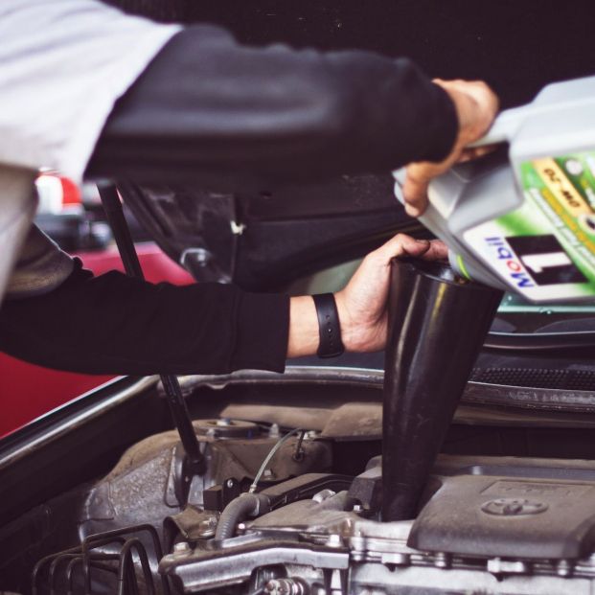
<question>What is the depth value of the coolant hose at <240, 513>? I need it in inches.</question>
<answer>56 inches.</answer>
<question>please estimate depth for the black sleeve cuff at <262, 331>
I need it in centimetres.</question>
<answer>145 centimetres.</answer>
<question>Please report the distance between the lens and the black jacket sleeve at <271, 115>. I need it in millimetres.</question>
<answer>1087 millimetres.</answer>
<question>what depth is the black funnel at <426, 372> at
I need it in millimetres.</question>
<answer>1318 millimetres.</answer>
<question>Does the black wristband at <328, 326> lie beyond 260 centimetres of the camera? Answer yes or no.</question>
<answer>No.</answer>
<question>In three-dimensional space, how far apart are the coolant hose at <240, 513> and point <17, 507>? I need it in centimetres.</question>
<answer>34 centimetres.</answer>
